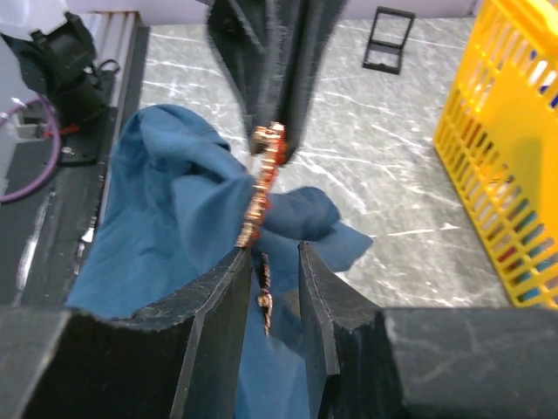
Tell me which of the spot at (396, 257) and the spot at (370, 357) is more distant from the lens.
spot at (396, 257)
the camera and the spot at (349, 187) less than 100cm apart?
Yes
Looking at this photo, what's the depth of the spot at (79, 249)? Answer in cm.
40.3
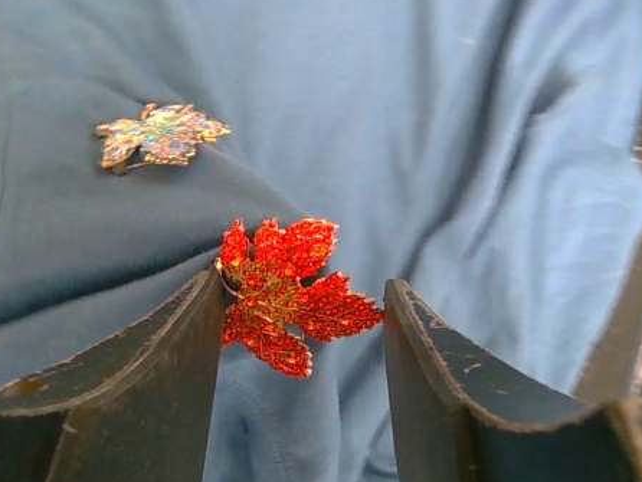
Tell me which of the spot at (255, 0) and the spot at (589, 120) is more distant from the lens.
spot at (589, 120)
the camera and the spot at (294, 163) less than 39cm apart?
Yes
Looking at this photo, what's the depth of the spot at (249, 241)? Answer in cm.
14.7
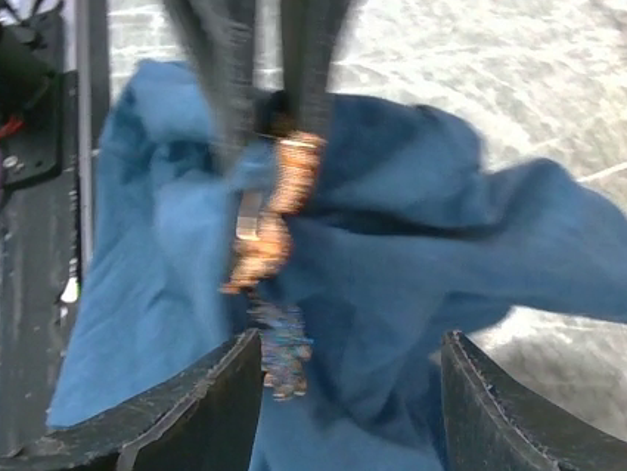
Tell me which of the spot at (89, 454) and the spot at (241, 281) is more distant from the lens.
spot at (241, 281)
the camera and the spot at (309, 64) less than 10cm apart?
No
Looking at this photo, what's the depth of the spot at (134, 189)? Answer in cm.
45.0
